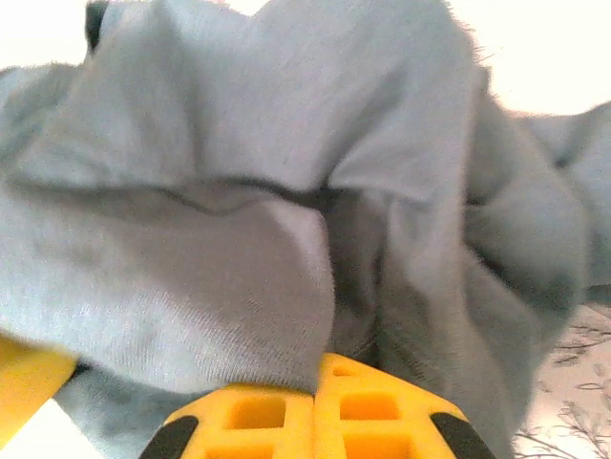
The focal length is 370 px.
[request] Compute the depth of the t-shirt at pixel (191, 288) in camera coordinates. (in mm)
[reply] 85
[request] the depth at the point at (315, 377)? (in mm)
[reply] 74
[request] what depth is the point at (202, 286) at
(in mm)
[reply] 87
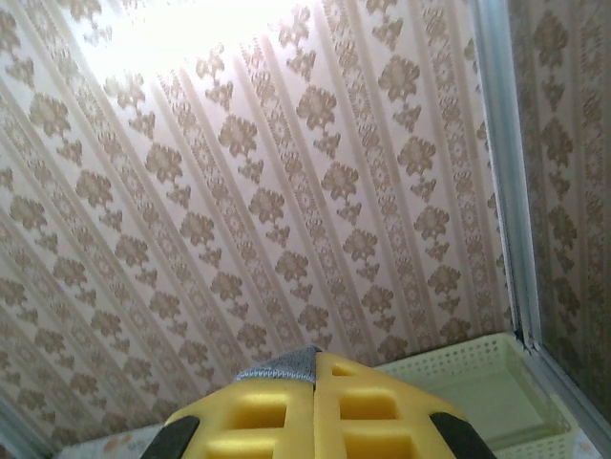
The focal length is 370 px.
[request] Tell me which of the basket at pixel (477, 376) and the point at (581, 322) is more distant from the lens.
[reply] basket at pixel (477, 376)
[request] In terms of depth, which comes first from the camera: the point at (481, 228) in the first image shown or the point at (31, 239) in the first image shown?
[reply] point at (31, 239) in the first image shown
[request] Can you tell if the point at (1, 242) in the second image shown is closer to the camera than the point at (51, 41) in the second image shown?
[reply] No
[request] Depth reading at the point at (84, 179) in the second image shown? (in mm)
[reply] 658
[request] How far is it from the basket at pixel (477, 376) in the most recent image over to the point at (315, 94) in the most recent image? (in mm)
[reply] 601
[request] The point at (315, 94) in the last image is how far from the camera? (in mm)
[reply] 608
